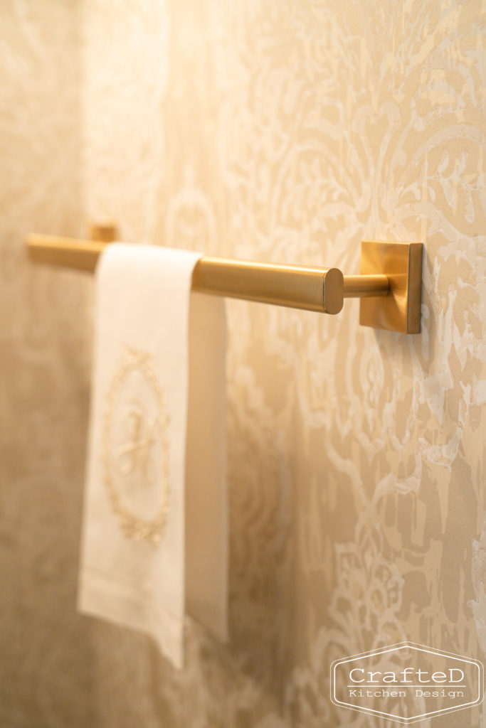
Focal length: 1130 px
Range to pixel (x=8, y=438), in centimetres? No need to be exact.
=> 98 cm.
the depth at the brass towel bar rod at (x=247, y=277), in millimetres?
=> 628 mm.
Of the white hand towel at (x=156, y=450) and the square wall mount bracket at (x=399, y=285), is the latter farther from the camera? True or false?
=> False.
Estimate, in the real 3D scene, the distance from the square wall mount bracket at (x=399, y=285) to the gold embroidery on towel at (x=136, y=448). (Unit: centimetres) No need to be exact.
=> 23 cm.
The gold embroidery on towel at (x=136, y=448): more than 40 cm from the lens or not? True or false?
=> True.
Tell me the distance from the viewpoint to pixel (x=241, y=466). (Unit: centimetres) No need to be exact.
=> 78 cm.
